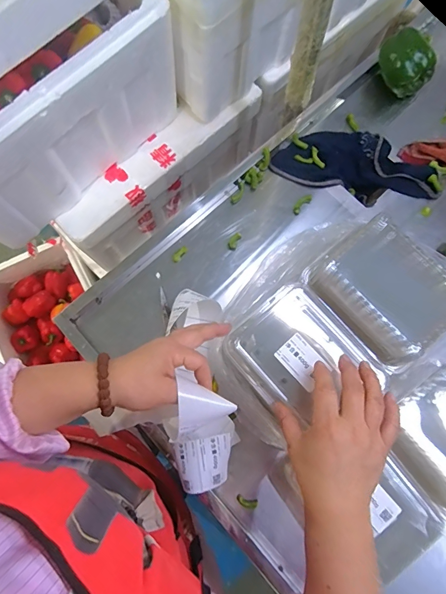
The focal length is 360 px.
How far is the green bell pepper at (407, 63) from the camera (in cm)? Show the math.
Edges: (384, 82), (429, 38)
True span ~ 11.1 cm
Apparent span = sqrt((429 - 384)**2 + (82 - 38)**2) = 63 px
Depth = focal length * true span / apparent span = 360 * 11.1 / 63 = 63.4 cm
